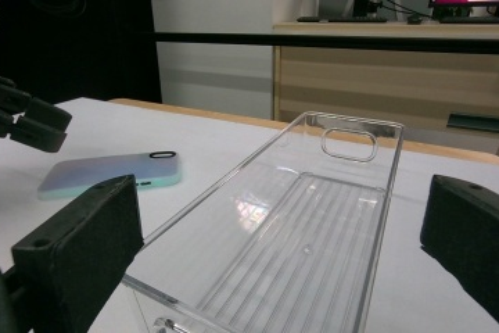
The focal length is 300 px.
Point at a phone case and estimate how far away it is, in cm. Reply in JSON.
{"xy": [75, 174], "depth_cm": 35.2}
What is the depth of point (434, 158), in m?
0.380
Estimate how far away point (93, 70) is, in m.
1.480
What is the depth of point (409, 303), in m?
0.192
